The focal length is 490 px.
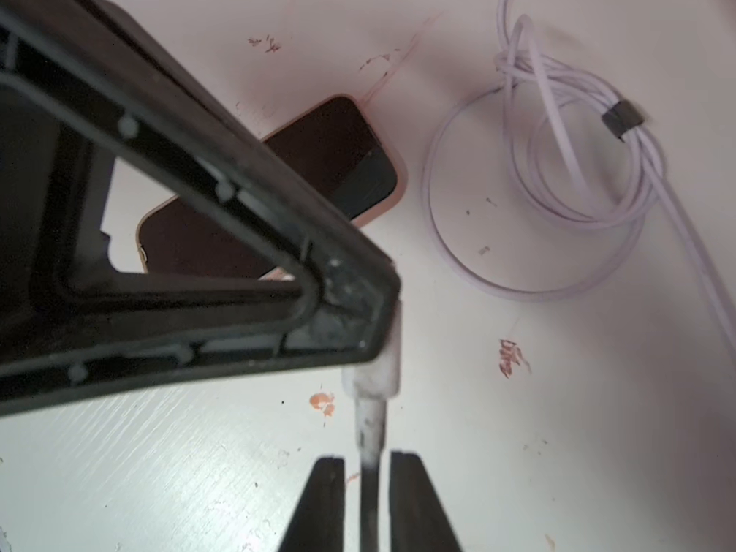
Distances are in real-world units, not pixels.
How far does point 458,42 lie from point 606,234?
5.33 inches

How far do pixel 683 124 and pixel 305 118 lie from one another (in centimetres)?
20.3

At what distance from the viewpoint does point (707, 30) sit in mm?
257

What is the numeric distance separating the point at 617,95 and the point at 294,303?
245 mm

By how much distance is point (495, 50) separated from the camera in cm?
27.9

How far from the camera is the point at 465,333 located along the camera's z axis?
0.811ft

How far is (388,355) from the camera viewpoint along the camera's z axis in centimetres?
9.2

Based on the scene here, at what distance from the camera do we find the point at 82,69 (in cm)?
6.2

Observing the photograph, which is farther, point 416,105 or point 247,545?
point 416,105

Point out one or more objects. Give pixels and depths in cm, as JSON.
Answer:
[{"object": "white plug", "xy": [378, 371], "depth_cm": 9.2}, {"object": "loose coil", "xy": [524, 291], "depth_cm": 24.5}]

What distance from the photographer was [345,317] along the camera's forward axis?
8.6cm

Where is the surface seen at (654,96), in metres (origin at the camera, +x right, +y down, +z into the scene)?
(0.153, -0.090, 0.255)

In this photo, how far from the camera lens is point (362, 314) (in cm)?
8.6

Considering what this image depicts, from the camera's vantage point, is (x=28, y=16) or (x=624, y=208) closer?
(x=28, y=16)

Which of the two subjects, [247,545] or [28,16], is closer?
[28,16]

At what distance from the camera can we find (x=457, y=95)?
0.277 metres

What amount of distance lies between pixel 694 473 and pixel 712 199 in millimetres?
116

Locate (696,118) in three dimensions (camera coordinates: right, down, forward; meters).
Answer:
(0.169, -0.076, 0.248)
